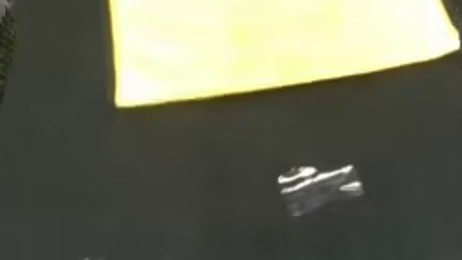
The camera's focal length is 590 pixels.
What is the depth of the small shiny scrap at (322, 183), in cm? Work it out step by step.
Real size ~ 6.1 cm
Edges: (282, 197), (357, 172)
Size in the image = sqrt((357 - 282)**2 + (197 - 172)**2) = 79 px
Distance from the camera = focal length * real size / size in the image = 590 * 6.1 / 79 = 45.6 cm
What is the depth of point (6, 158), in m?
0.475
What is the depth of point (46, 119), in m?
0.490
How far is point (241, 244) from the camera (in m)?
0.429
